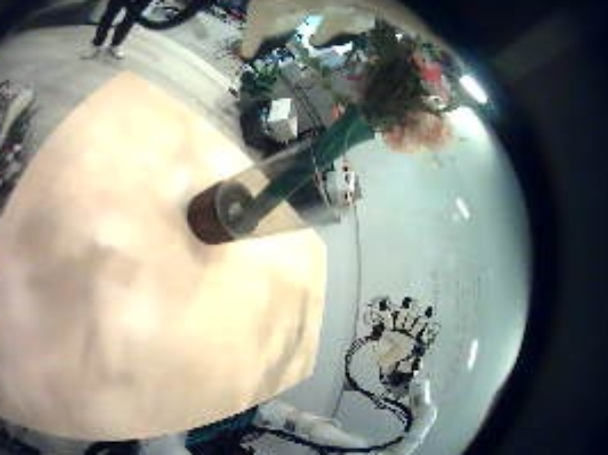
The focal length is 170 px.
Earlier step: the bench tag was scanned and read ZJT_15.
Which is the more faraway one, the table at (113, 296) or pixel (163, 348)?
pixel (163, 348)
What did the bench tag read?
It read ZJT_15.
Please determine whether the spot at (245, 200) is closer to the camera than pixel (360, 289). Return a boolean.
true
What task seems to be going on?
A robot seems to be handling or arranging flowers in a vase.
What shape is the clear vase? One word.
Cylindrical
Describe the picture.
A fisheye view shows a clear vase with a dark base holding flowers on a pale table, with a robotic hand and cables nearby and a person's legs in the background.
